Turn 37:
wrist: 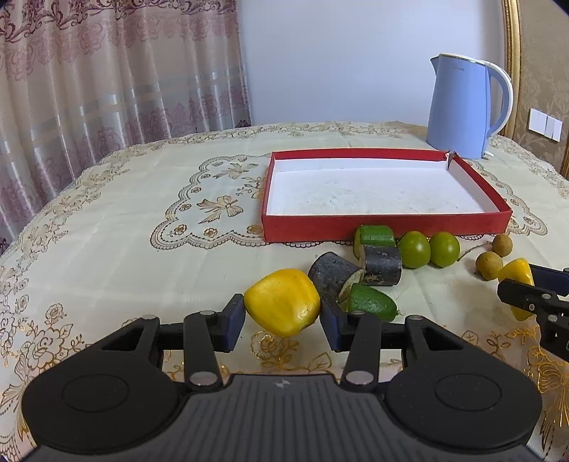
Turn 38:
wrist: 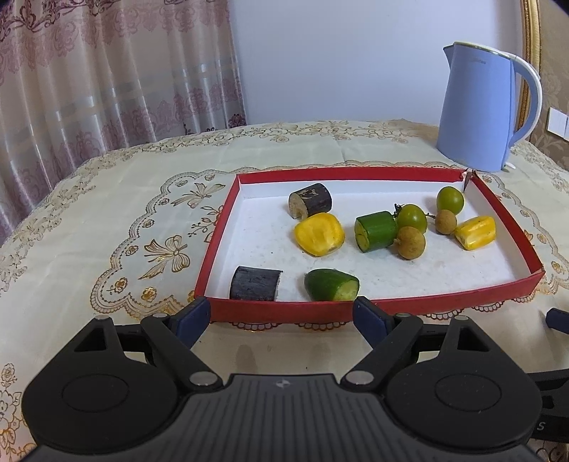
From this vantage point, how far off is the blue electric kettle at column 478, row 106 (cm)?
about 32.3 cm
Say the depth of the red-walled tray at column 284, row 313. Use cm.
about 18.1 cm
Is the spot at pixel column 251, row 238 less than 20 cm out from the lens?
no
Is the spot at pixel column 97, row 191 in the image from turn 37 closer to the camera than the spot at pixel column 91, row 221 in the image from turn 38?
no
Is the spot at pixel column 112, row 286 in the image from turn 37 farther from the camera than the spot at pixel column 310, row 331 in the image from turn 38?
yes
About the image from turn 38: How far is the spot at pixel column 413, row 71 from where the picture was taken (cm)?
about 89.0 cm
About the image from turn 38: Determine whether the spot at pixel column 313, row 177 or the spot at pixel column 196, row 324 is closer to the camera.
the spot at pixel column 196, row 324
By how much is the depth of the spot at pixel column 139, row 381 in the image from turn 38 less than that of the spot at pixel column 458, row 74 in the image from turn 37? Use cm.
33.1 cm
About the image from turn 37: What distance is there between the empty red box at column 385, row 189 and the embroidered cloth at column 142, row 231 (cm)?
about 34.0 cm
